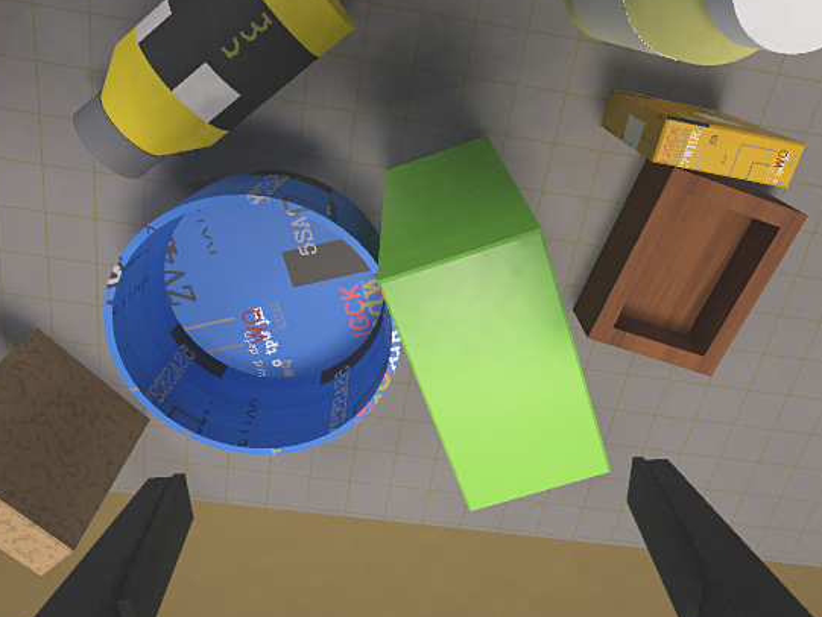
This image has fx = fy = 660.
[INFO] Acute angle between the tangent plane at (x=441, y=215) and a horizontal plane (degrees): 90
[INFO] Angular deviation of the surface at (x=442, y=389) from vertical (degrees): 90
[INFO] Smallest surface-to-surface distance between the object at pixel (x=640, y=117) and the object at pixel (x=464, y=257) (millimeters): 43
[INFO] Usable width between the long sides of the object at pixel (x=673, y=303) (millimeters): 42
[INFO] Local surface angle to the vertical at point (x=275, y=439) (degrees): 4
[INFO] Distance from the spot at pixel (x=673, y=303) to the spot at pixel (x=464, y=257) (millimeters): 159
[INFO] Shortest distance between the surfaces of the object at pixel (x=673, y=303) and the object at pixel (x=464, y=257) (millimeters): 16
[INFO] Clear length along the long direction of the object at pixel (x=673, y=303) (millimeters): 60
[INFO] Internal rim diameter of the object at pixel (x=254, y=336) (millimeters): 100
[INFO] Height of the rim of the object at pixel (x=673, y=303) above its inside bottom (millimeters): 19
